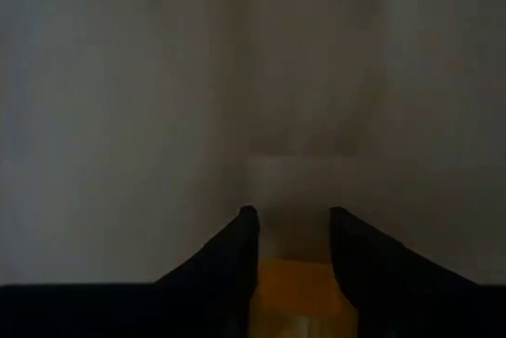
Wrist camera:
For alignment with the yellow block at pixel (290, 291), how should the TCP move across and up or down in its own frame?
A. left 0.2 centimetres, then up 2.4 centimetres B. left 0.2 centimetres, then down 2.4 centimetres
B
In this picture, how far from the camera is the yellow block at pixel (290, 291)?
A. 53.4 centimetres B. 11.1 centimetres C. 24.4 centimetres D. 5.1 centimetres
B
